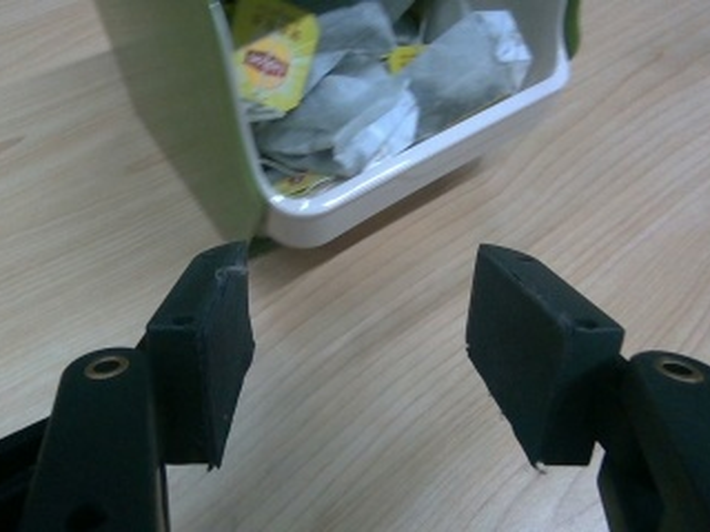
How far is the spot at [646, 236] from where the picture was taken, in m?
The depth is 0.230m.
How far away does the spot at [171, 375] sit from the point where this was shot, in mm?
72mm from the camera.
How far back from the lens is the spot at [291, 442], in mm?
Approximately 169mm.
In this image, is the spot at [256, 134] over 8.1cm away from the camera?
Yes
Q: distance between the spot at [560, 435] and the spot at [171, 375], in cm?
It comes to 6.2cm.
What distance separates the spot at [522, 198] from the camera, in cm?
Estimated at 23.8cm.
